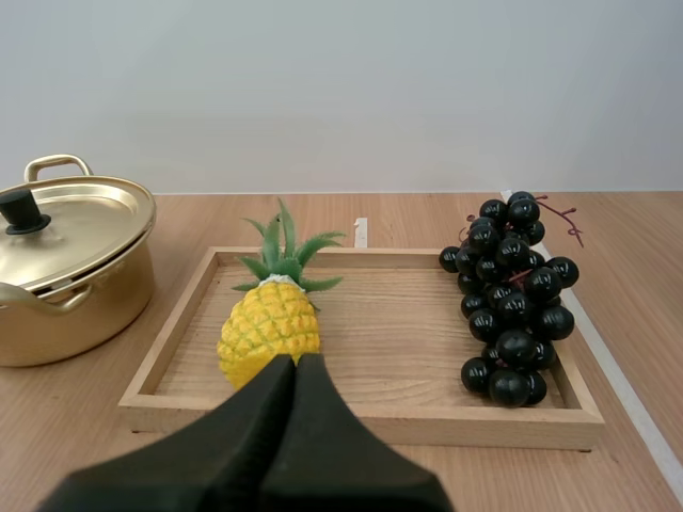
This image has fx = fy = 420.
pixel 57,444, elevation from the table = 0 mm
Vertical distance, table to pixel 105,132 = 79 mm
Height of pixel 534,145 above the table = 55 mm
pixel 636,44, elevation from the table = 150 mm
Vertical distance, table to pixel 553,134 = 66 mm
